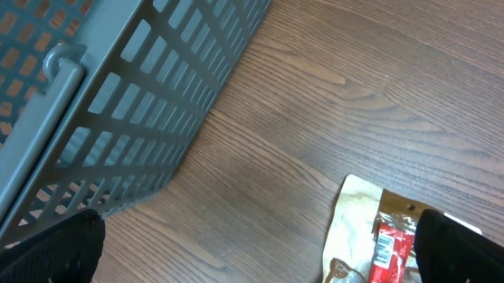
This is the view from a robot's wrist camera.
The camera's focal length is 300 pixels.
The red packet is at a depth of 31.4cm.
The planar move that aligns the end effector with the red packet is 14.1cm to the right and 20.1cm down.
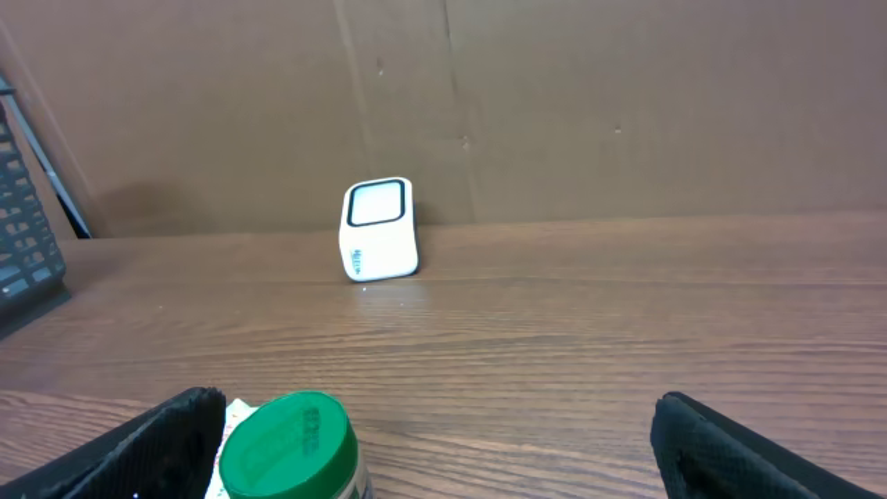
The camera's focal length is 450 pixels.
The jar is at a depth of 21.8cm.
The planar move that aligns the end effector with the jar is 7.2cm to the left and 11.3cm down.
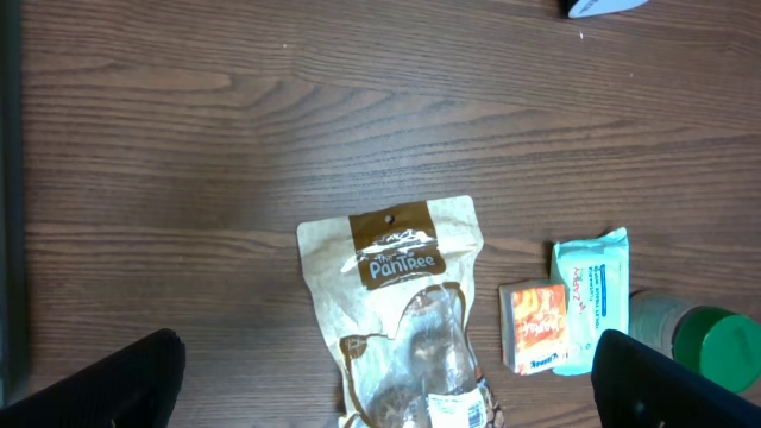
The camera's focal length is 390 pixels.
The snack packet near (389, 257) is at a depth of 31.0cm.
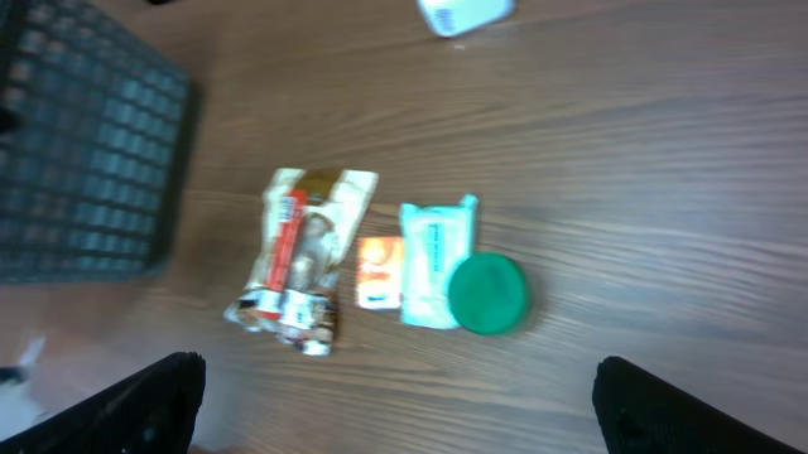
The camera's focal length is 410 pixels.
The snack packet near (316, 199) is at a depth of 50.0cm.
